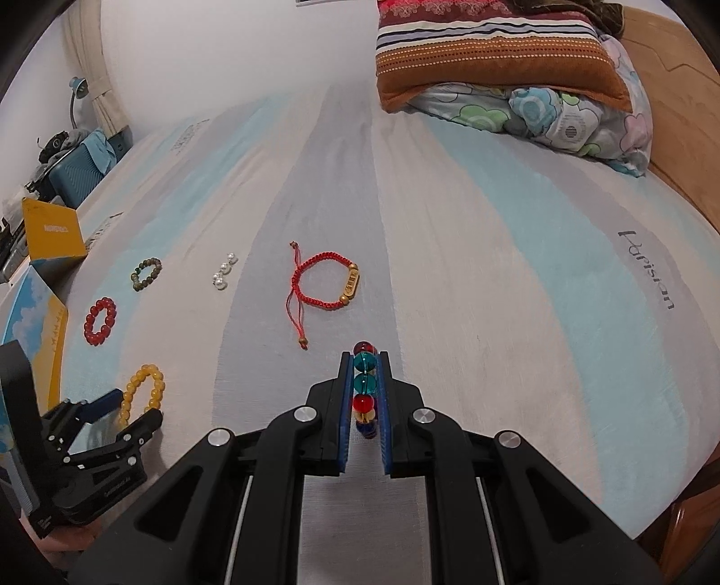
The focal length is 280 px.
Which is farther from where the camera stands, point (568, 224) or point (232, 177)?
point (232, 177)

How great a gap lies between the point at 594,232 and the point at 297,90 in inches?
42.72

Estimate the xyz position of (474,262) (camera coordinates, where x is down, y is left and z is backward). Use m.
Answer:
(-0.031, -0.104, -0.255)

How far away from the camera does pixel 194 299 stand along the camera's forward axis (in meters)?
0.25

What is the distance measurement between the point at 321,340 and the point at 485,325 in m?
0.13

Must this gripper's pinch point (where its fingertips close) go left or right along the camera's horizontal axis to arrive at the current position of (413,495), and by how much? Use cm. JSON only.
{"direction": "right", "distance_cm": 2.8}

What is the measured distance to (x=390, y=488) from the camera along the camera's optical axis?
144mm

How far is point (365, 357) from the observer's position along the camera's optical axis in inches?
4.64

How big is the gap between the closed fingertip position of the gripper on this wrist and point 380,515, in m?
0.10

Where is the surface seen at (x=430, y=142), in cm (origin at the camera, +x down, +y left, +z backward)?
(-30.3, -12.6, -48.8)

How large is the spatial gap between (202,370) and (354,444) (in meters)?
0.14

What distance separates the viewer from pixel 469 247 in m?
0.27

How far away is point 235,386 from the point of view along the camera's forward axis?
191 millimetres

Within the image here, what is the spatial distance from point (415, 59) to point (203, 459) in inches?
30.43

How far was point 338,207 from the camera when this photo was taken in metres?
0.33

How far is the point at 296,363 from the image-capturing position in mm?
202

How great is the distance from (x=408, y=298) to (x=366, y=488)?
0.502 ft

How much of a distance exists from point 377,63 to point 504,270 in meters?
0.68

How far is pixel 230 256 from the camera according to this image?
11.04 inches

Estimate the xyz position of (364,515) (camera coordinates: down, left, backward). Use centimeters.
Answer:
(13.9, 0.2, -13.2)

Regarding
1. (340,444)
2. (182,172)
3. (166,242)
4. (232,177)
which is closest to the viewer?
(340,444)

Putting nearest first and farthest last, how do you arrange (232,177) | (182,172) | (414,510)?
(414,510)
(232,177)
(182,172)

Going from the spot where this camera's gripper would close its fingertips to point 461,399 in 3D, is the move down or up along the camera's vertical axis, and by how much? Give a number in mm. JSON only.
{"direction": "down", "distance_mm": 38}

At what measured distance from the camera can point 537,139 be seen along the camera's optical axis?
49.6 cm

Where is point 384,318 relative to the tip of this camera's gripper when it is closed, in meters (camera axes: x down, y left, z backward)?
(-0.017, -0.012, -0.094)

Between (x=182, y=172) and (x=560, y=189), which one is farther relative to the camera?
(x=182, y=172)

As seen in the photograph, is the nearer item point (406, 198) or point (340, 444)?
point (340, 444)
